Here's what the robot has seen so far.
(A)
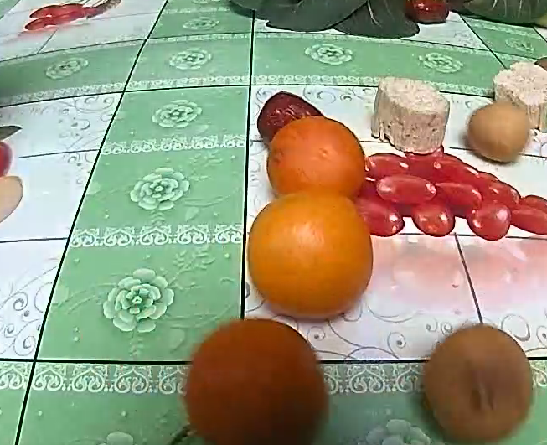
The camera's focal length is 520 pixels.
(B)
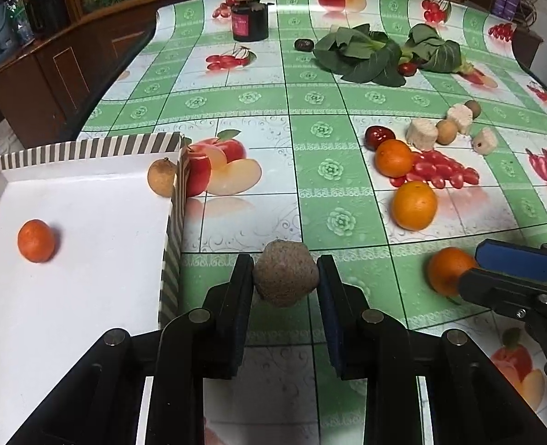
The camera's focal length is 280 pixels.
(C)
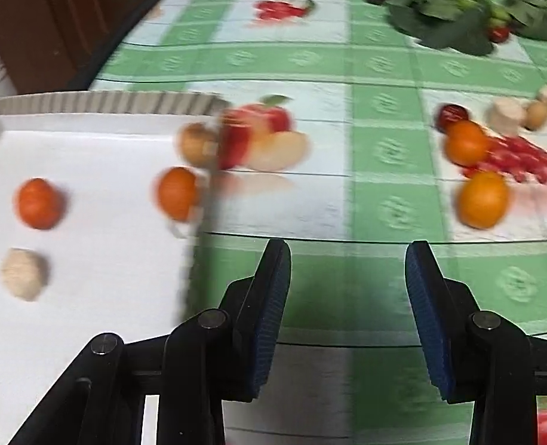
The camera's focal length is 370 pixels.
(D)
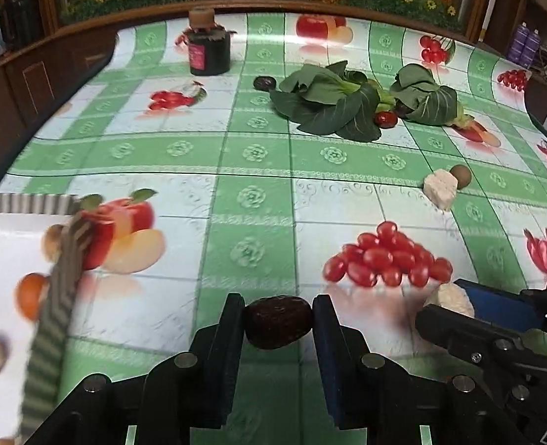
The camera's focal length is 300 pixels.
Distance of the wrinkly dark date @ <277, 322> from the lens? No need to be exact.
approx. 11 centimetres
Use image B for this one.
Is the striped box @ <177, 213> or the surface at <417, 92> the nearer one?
the striped box @ <177, 213>
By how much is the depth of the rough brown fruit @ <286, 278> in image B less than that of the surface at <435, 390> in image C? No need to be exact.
4 centimetres
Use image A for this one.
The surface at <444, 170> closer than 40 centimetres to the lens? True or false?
true
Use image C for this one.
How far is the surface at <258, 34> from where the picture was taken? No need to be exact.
approx. 33 centimetres
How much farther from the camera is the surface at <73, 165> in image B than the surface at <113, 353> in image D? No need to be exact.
6 centimetres
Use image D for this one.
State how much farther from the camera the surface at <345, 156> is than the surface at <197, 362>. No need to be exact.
approx. 19 centimetres
